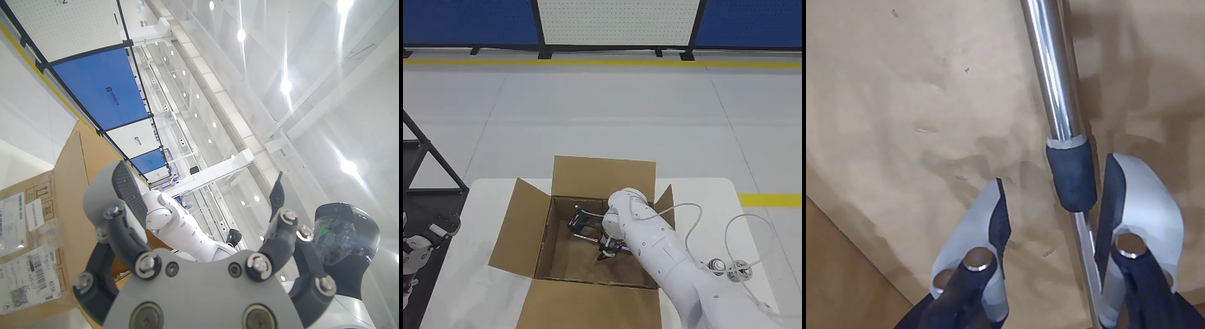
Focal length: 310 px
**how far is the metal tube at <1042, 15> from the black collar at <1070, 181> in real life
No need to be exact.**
My estimate is 7 cm.

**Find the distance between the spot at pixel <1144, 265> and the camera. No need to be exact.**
Estimated at 8 cm.

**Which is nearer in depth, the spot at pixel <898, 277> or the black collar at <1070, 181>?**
The black collar at <1070, 181> is closer to the camera.

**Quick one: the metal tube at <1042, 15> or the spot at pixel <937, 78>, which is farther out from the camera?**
The spot at pixel <937, 78> lies farther out.

